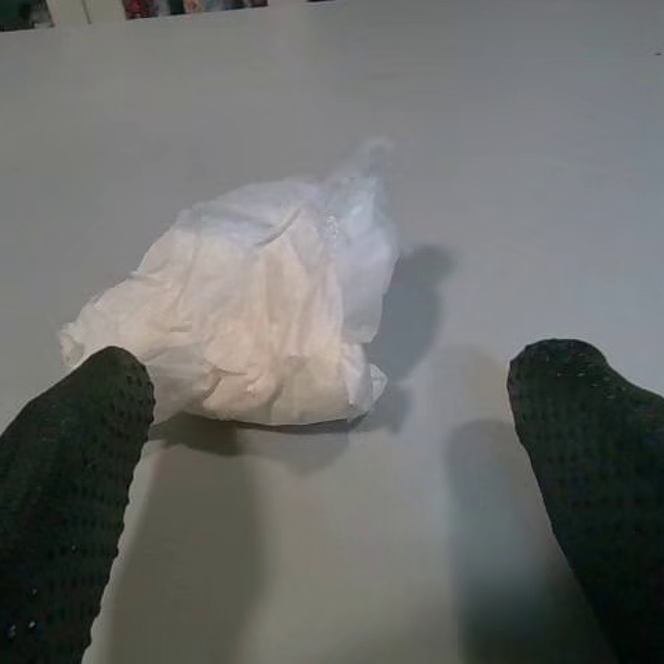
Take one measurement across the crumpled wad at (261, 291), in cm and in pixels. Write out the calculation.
Physical size ≈ 6.7 cm
Opposite edges: (83, 307), (390, 280)
Apparent size = sqrt((390 - 83)^2 + (307 - 280)^2) = 308 px
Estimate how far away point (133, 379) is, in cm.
9.0
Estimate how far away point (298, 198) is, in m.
0.122
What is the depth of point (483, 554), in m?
0.098
